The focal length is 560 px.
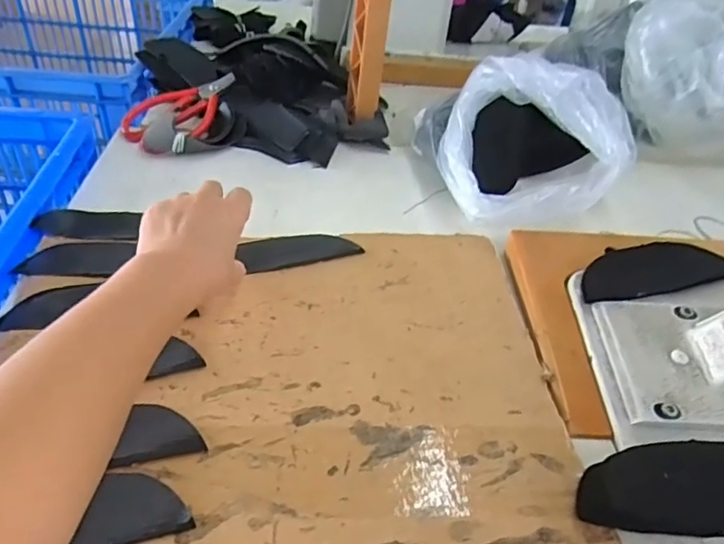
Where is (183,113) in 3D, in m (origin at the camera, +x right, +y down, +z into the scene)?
(-0.213, -0.190, 0.659)

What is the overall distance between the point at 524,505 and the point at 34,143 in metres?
0.604

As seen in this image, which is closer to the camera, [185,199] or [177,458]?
[177,458]

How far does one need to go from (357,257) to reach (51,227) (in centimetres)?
27.5

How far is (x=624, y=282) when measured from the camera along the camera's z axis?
47.8 centimetres

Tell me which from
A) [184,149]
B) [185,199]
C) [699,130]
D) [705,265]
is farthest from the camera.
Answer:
[699,130]

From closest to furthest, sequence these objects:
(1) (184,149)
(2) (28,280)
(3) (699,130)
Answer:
(2) (28,280) < (1) (184,149) < (3) (699,130)

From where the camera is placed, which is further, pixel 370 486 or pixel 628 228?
pixel 628 228

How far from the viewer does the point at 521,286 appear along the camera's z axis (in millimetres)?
482

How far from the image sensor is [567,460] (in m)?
0.365

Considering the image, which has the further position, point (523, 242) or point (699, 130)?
point (699, 130)

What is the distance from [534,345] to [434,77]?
50.5 cm

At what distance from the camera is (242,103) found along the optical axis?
0.674 meters

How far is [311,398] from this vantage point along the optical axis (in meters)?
0.377

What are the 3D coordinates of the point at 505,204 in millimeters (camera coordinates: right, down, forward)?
(128, -61, 518)

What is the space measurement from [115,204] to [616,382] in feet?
1.523

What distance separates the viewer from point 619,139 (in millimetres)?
502

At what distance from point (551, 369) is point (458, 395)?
7.8 cm

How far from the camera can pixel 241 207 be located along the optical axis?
1.358 ft

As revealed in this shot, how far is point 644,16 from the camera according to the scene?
0.669 meters

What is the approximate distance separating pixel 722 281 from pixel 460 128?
26.3 cm

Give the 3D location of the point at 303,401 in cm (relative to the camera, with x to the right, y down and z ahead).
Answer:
(-4.0, 8.7, 37.5)

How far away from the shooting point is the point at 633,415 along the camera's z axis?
1.286 feet
